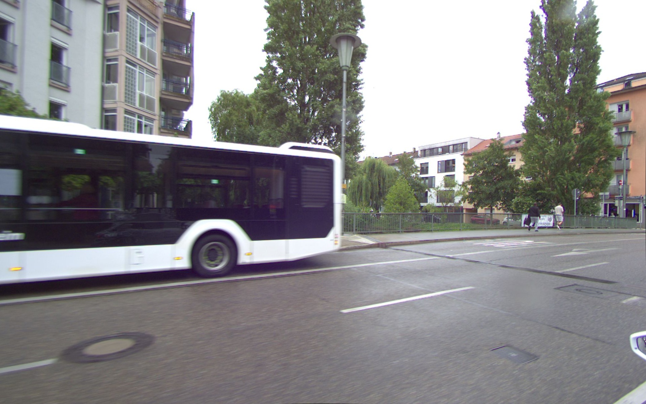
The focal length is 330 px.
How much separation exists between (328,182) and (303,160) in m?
0.92

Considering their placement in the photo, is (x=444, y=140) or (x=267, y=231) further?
(x=444, y=140)

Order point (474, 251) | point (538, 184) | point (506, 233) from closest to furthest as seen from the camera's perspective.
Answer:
point (474, 251)
point (506, 233)
point (538, 184)

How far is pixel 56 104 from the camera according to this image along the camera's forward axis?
1831 centimetres

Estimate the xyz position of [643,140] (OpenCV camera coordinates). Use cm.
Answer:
(3769, -730, 3924)

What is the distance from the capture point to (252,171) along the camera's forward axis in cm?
971

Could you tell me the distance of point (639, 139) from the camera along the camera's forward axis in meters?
39.6

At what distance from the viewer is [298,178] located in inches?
330

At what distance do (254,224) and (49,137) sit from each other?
4.02 m

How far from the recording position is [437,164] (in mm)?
65724

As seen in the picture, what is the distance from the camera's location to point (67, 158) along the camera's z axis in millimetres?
7454

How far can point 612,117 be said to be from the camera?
41461 millimetres

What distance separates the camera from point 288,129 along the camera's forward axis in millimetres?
19103

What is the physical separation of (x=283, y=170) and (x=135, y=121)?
1557 centimetres

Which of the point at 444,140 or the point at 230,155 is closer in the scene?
the point at 230,155

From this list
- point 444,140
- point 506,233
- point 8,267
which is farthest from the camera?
point 444,140

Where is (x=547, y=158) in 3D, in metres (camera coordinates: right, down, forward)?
(23.79, -4.70, 35.44)

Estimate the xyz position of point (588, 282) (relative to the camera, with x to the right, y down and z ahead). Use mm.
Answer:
(5113, 1460, 6427)

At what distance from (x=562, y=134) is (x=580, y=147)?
3124 millimetres

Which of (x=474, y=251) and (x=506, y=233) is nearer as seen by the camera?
(x=474, y=251)

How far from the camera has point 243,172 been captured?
956 centimetres

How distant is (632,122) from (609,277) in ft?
154

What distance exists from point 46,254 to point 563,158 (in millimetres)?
42279
